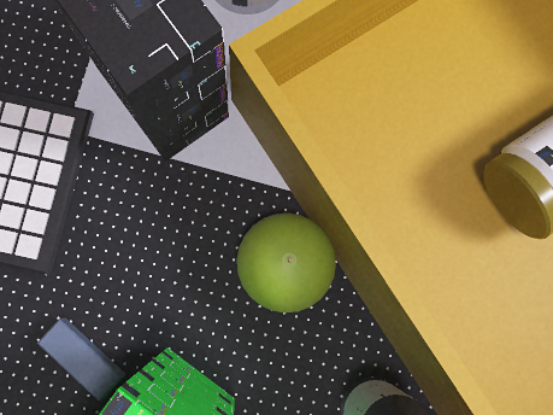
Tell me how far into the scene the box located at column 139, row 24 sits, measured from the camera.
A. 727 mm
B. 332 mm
B
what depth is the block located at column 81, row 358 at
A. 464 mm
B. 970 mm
A
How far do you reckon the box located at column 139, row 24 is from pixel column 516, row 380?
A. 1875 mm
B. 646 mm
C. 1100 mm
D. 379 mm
D
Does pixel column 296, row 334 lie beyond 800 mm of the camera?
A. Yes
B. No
B
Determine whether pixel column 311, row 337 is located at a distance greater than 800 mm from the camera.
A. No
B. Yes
A
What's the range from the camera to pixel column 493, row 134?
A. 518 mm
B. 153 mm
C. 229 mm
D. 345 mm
A
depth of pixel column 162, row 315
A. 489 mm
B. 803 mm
A
